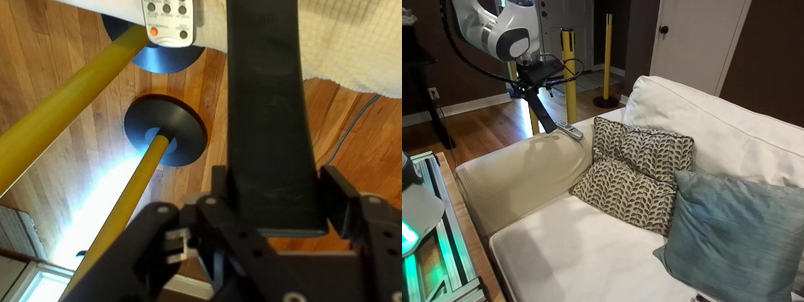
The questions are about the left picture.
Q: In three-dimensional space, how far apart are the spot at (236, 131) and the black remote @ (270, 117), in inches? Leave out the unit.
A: 0.9
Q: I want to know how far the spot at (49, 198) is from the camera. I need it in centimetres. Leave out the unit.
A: 194.7
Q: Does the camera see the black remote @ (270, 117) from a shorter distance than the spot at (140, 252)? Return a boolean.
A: false
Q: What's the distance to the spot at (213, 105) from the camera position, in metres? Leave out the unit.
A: 1.148
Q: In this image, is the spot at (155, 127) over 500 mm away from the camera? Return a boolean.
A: true
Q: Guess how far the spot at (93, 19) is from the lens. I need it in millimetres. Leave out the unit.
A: 1038
